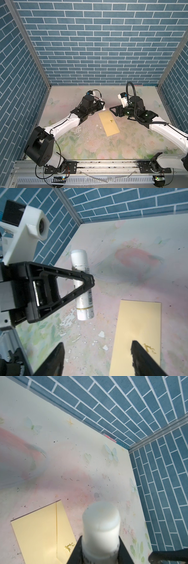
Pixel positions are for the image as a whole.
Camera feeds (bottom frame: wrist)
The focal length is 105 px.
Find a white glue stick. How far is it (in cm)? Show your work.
Pixel: (101, 522)
Edges: (83, 532), (119, 533)
Apparent span = √((119 - 83)² + (533 - 532)²) = 36 px
Actual span ≈ 2.1 cm
Distance from the camera = focal length · actual span / apparent span = 105 · 2.1 / 36 = 6.1 cm
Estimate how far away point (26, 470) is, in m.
0.249
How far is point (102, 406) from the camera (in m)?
0.443
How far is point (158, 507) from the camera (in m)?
0.635
